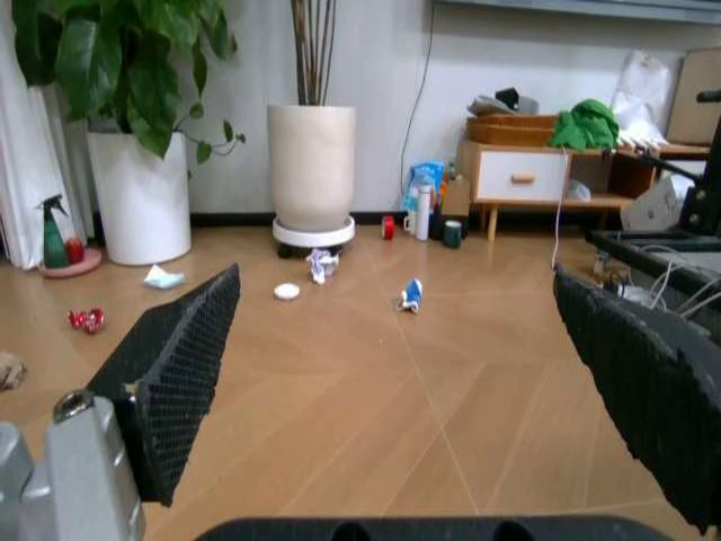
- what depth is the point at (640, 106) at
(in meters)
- 2.081 meters
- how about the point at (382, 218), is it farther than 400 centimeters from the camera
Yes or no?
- no
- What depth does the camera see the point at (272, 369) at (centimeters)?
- 98.1 centimeters
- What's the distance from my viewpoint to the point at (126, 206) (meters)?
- 1.480 meters
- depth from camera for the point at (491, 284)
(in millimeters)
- 1472 millimeters
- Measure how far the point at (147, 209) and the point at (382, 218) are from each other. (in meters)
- 1.206 meters
